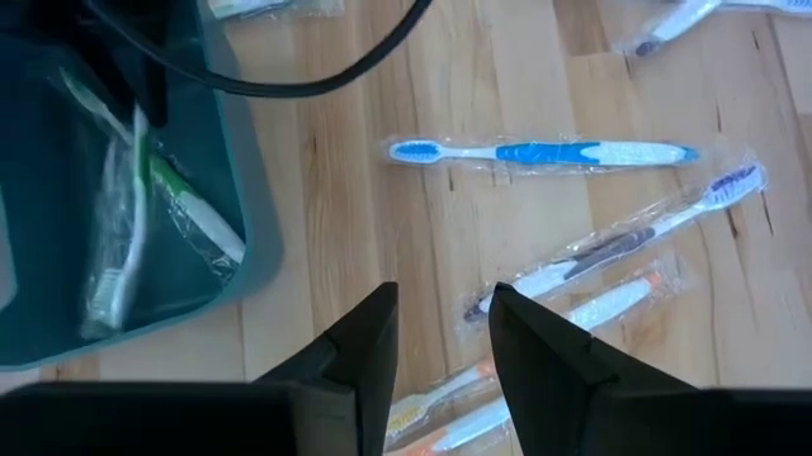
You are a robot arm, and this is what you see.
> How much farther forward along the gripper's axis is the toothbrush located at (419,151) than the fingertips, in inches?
Roughly 6.0 inches
